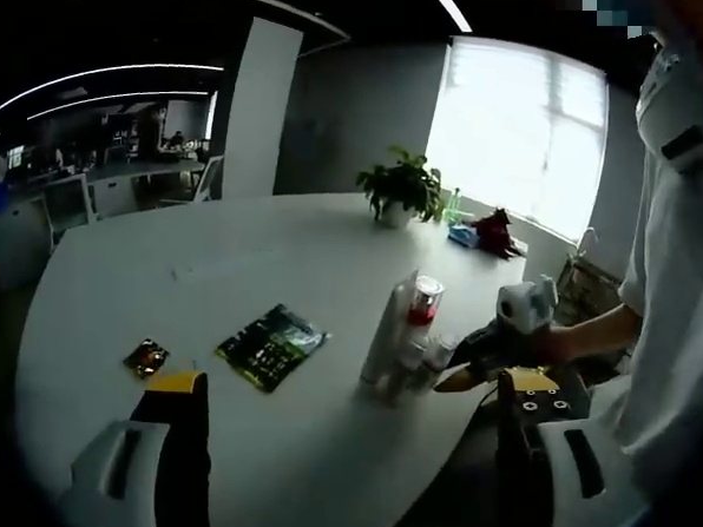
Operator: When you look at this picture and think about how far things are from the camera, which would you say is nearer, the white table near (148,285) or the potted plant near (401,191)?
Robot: The white table
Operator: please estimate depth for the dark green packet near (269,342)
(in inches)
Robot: Approximately 14.4 in
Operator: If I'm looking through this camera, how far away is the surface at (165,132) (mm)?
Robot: Approximately 3994 mm
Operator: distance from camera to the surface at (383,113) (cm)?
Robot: Approximately 243.6 cm
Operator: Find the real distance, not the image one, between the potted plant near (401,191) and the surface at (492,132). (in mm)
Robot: Approximately 1718 mm
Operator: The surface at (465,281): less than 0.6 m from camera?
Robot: Nope
